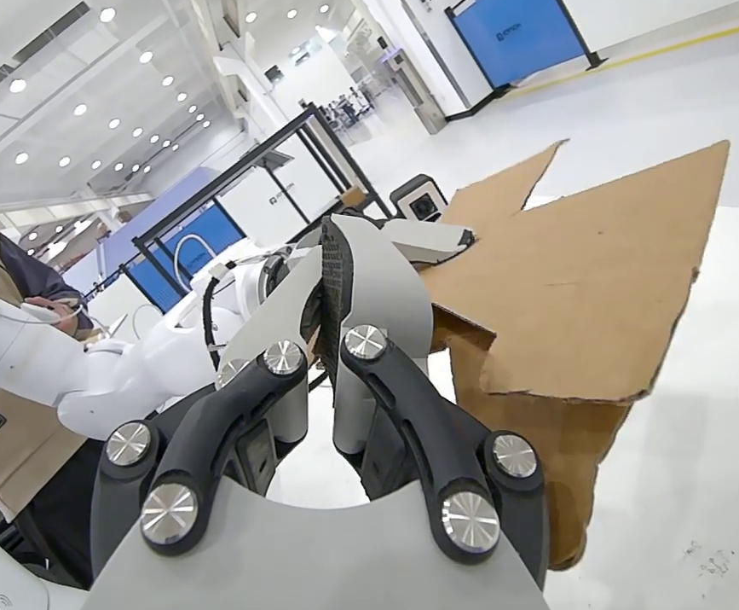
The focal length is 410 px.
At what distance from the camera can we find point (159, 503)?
0.063 m

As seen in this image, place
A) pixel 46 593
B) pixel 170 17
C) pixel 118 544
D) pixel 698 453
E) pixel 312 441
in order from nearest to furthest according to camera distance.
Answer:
pixel 118 544 → pixel 698 453 → pixel 46 593 → pixel 312 441 → pixel 170 17

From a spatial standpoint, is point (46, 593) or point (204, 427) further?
point (46, 593)

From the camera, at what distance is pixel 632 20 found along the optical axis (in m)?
2.413

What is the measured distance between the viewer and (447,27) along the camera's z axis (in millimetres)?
3190

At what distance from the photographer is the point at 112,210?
4693 mm

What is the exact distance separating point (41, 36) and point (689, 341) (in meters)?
5.085

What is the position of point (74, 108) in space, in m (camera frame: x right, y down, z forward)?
(-3.514, -2.258, 4.329)

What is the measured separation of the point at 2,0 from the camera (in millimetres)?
2661

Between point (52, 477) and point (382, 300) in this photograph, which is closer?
point (382, 300)

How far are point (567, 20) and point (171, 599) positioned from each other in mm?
3587

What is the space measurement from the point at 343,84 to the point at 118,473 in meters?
5.398

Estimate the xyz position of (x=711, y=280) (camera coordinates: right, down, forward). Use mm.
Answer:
(313, -21, 395)

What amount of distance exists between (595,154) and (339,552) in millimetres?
2384

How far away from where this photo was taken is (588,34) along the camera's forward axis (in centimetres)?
267.0

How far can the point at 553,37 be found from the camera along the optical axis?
2.850m

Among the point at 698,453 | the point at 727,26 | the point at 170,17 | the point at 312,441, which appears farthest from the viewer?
the point at 170,17

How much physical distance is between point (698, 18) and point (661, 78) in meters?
0.547

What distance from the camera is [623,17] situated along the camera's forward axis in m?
2.441

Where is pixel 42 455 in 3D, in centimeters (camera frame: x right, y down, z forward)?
(-51.1, 23.6, 63.9)

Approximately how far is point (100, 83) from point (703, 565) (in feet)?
19.851

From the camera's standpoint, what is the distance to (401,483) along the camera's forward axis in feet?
0.270
